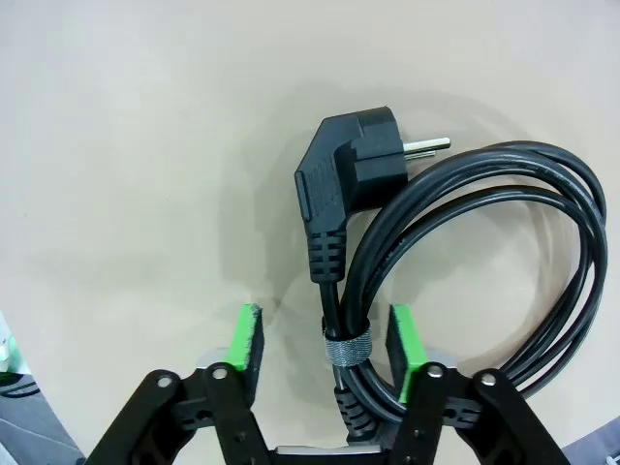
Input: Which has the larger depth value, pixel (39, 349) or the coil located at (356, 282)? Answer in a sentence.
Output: It would be pixel (39, 349).
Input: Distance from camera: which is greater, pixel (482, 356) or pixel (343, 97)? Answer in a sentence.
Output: The farther one is pixel (482, 356).
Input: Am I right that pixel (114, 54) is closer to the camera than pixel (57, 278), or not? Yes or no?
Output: yes
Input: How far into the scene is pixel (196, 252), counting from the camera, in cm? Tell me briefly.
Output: Somewhere near 15.1 cm.
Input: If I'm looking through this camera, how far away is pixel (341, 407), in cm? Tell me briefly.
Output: 14.2 cm from the camera.
